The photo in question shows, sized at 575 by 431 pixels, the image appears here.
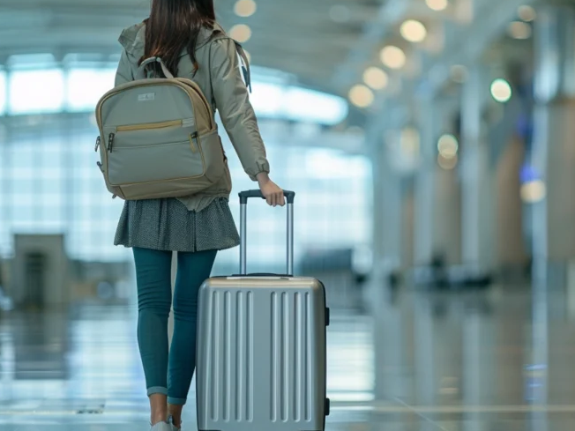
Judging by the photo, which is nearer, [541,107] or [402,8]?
[541,107]

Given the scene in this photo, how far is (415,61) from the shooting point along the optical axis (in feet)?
155

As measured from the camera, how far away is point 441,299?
26197 millimetres

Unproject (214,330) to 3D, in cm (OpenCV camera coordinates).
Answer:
(-23, 37, 375)

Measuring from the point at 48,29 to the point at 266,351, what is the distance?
43228mm

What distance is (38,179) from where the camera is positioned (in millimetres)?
55419

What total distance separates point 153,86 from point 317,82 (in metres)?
55.7

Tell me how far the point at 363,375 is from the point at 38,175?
49.6 metres

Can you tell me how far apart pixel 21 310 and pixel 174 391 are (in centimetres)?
1873

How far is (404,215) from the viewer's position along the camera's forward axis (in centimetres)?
5828

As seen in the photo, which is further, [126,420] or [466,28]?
[466,28]

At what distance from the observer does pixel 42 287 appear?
2453 cm

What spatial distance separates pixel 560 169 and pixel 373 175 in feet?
110

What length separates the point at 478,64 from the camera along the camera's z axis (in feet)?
124

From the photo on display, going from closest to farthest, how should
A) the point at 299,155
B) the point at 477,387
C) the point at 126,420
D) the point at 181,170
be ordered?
the point at 181,170, the point at 126,420, the point at 477,387, the point at 299,155

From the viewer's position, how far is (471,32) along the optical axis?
37.3m

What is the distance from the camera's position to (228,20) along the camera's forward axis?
45.5m

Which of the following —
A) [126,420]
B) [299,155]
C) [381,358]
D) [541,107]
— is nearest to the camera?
[126,420]

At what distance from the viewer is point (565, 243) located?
2922 cm

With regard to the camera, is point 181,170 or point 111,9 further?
point 111,9

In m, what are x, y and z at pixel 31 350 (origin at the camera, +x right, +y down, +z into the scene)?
(-2.12, 1.12, 9.88)

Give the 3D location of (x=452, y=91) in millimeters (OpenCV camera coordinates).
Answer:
(6279, -4723, 44464)

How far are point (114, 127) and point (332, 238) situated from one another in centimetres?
5815
